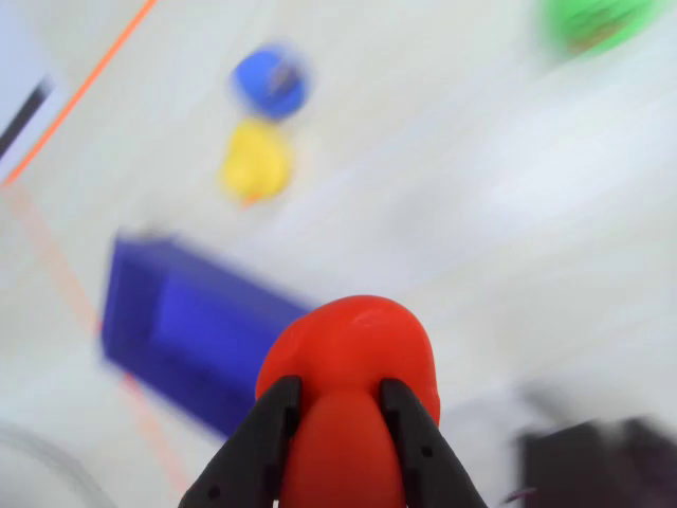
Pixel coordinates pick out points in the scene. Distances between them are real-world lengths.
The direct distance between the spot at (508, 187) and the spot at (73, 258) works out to 0.449 meters.
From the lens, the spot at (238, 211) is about 0.334 meters away.
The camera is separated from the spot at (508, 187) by 0.249 meters.
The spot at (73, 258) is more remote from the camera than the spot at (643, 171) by 0.211 meters.
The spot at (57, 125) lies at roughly 0.431 meters from the camera.
